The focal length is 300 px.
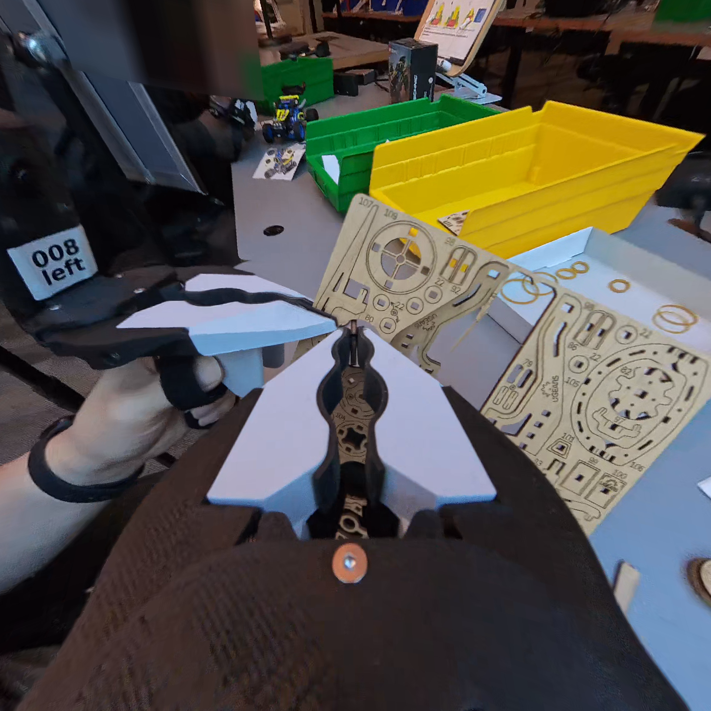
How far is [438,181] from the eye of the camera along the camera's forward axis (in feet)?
1.46

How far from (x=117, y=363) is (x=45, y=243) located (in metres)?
0.08

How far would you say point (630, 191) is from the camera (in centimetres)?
33.0

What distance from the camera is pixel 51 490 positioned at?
18.2cm

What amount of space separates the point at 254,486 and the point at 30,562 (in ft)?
0.92

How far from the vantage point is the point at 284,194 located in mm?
597

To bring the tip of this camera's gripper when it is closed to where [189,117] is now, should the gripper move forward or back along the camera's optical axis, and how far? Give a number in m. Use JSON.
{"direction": "forward", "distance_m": 0.525}

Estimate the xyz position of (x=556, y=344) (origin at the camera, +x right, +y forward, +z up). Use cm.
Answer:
(9.0, 13.3, 0.5)

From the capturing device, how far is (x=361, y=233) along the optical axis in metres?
0.14

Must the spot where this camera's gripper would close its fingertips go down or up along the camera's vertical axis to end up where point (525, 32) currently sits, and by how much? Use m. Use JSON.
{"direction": "up", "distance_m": 2.028}

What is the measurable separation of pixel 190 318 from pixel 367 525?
15.2 cm

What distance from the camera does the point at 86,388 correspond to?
1.27 metres

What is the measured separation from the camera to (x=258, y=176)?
0.67m

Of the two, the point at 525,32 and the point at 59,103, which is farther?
the point at 525,32

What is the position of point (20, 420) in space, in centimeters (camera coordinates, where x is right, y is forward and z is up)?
(-134.5, 119.8, -26.0)

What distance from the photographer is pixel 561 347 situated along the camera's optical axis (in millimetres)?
132

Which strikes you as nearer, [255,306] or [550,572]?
[550,572]

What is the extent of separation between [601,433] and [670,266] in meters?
0.29

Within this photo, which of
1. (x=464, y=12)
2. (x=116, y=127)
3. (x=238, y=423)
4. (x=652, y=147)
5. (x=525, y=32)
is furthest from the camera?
(x=525, y=32)

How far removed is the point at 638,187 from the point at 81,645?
51.3 cm

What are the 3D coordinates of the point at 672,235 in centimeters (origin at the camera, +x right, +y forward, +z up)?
(39.7, 37.4, 15.1)

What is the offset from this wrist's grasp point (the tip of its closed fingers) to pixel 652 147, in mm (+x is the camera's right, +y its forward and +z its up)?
(343, 190, 226)

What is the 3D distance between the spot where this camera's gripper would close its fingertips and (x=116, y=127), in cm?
48.2

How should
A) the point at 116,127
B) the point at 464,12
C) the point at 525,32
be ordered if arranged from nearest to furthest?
the point at 116,127
the point at 464,12
the point at 525,32

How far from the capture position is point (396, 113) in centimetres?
57.2

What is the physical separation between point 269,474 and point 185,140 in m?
0.84

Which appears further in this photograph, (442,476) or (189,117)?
(189,117)
